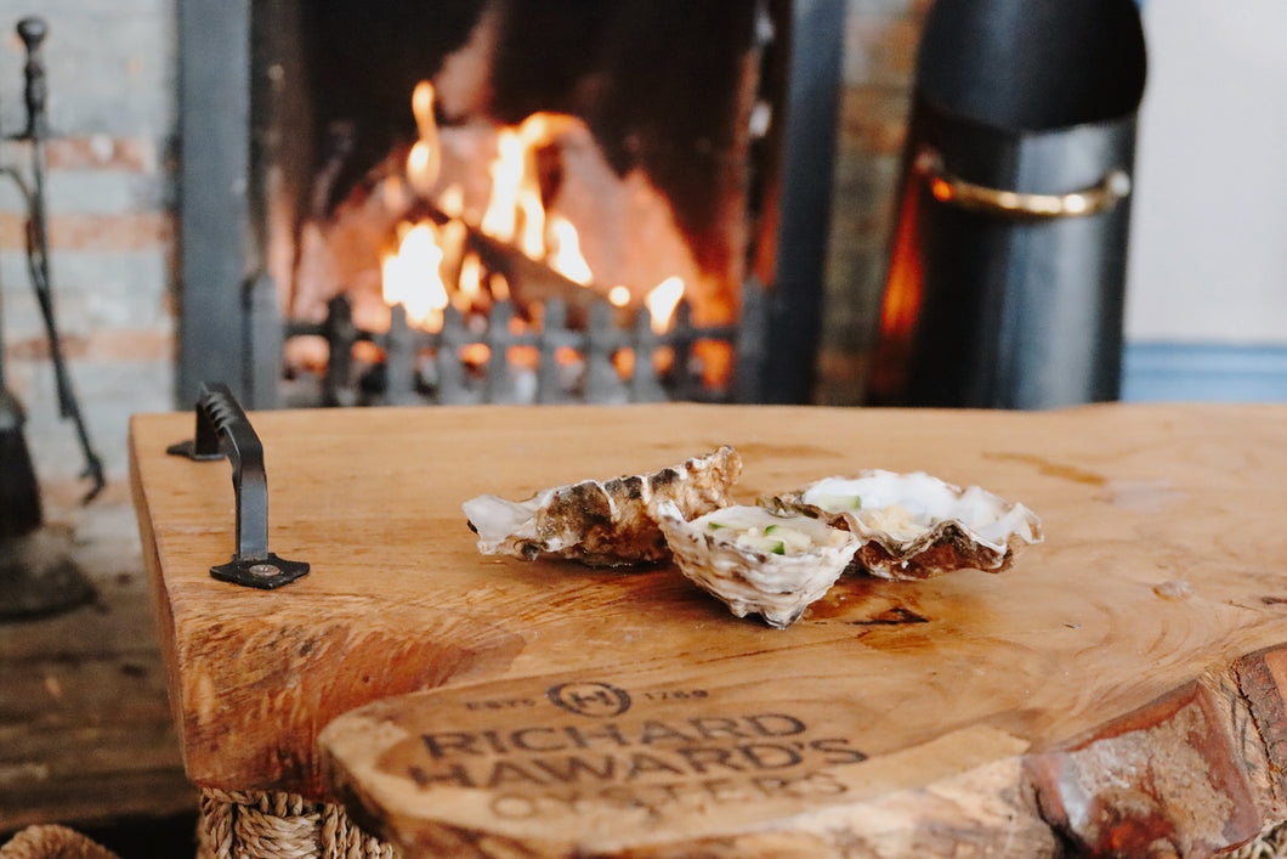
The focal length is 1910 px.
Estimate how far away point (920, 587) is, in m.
0.83
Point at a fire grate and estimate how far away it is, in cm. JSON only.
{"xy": [528, 357], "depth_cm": 145.0}
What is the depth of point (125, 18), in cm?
126.3
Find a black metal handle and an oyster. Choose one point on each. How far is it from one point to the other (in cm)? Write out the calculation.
Black metal handle: pixel (245, 489), depth ≈ 81.1 cm
Oyster: pixel (602, 513), depth ≈ 80.4 cm
Gap across the image ≈ 15.2 cm
Depth gap = 81.1 - 80.4 = 0.7 cm
Distance = √(gap across the image² + depth gap²) = √(15.2² + 0.7²) = 15.2 cm
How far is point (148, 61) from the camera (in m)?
1.27
